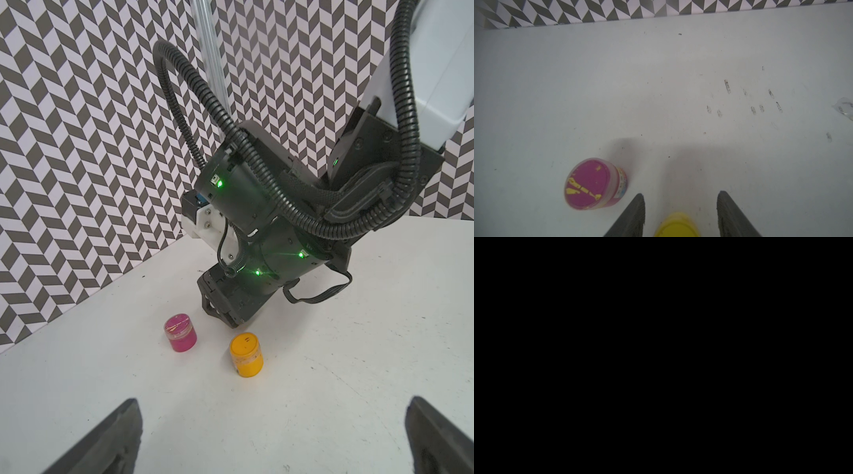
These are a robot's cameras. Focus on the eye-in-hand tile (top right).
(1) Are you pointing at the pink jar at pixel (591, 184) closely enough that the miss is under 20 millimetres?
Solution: No.
